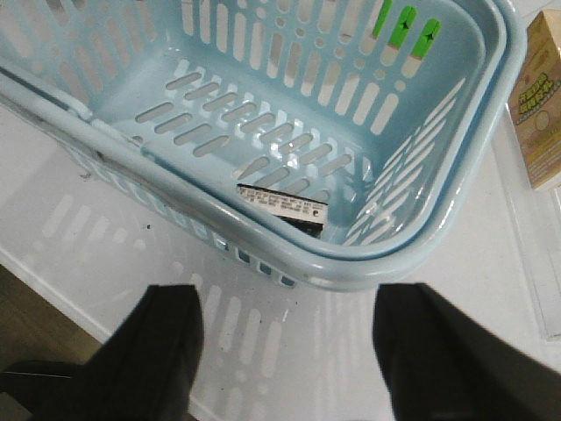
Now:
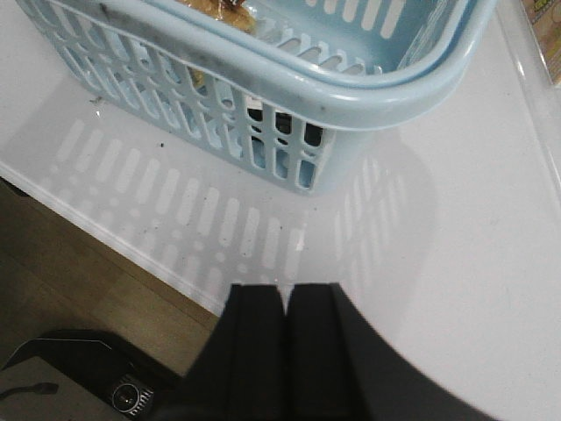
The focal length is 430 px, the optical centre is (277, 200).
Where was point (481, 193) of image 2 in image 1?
[459, 295]
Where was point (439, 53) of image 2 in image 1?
[419, 225]
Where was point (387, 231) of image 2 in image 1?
[365, 331]
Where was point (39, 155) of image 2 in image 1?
[25, 230]
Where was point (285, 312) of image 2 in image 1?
on the gripper
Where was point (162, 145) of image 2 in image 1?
[149, 226]
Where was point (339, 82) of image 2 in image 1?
[323, 252]
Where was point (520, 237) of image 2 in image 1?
hidden
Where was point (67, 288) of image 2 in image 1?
[41, 318]
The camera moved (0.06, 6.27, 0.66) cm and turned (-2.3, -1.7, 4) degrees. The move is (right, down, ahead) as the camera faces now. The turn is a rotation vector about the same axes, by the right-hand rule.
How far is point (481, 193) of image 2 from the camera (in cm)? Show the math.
Same point in image 1: (459, 295)
Lens distortion: small
Without the rotation = (459, 295) rotated by (2.3, 1.7, -4) degrees = (478, 265)
Disparity in y = 265 - 193 = 72 px
Pixels from centre = 265 - 200 = 65 px
Depth = (focal length * move down - pixels from centre * move ahead) / disparity = (430 * 6.27 - 65 * 0.66) / 72 = (2696.1 - 42.9) / 72 = 2653.2 / 72 = 36.8 cm
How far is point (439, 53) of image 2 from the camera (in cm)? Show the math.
Same point in image 1: (419, 225)
Lens distortion: small
Without the rotation = (419, 225) rotated by (2.3, 1.7, -4) degrees = (434, 197)
Disparity in y = 197 - 53 = 144 px
Pixels from centre = 197 - 200 = -3 px
Depth = (focal length * move down - pixels from centre * move ahead) / disparity = (430 * 6.27 - (-3) * 0.66) / 144 = (2696.1 - (-1.98)) / 144 = 2698.08 / 144 = 18.7 cm
